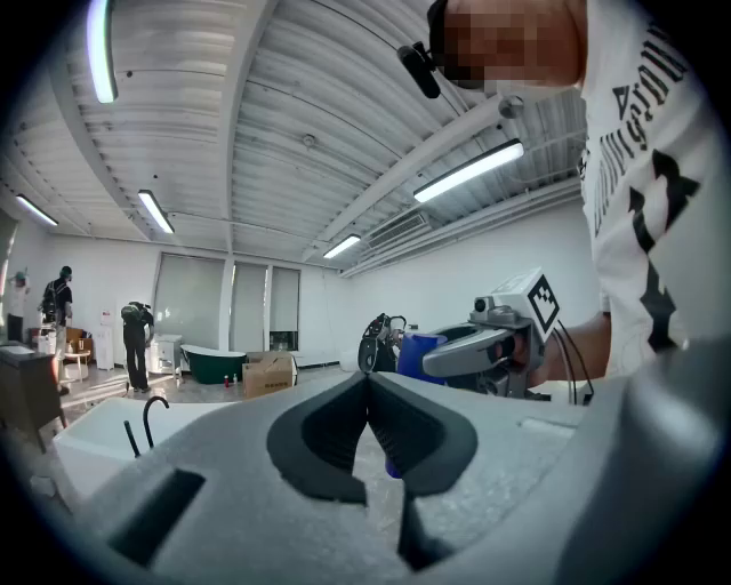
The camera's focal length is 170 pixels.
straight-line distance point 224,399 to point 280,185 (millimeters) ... 3250
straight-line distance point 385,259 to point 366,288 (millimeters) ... 1209
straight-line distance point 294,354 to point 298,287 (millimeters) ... 1797
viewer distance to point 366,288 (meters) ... 4.75
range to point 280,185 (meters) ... 1.94
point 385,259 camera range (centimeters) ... 382
